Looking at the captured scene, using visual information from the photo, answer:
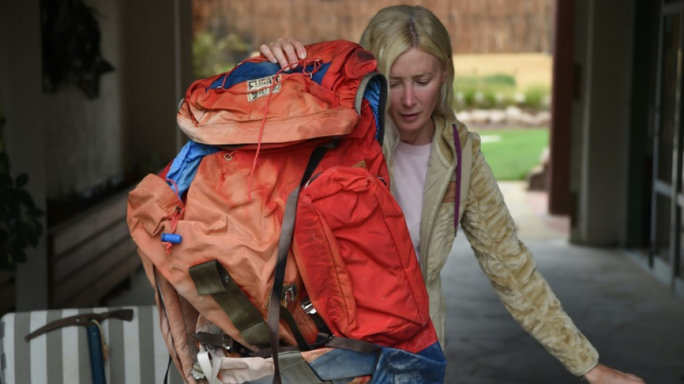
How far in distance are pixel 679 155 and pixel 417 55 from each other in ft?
27.1

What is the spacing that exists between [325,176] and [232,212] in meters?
0.16

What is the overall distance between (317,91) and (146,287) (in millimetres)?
9683

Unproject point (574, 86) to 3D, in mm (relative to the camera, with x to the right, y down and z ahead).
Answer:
(1888, -861, 14781)

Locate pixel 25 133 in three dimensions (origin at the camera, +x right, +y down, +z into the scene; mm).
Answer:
(-1534, -283, 8812)

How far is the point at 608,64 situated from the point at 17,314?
403 inches

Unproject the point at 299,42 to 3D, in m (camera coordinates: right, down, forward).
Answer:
(-0.08, -0.28, 3.47)

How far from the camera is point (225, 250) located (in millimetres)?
2889

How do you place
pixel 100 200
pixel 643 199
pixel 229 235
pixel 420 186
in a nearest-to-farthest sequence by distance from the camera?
pixel 229 235 → pixel 420 186 → pixel 100 200 → pixel 643 199

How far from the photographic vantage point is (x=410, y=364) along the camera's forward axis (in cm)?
304

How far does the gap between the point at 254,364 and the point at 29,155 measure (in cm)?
607

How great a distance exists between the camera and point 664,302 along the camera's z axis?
1169 centimetres

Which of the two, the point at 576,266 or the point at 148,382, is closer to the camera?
the point at 148,382

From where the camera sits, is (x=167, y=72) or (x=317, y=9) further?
(x=317, y=9)

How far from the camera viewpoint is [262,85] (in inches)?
126

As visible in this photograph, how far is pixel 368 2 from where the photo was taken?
27922mm

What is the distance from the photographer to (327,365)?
9.76 ft

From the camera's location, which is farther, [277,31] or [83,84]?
[277,31]

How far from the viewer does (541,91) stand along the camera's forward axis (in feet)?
103

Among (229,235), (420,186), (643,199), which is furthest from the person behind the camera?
(643,199)

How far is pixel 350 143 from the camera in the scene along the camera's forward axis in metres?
3.21

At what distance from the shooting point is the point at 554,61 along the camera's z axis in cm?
1773

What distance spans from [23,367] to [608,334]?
246 inches
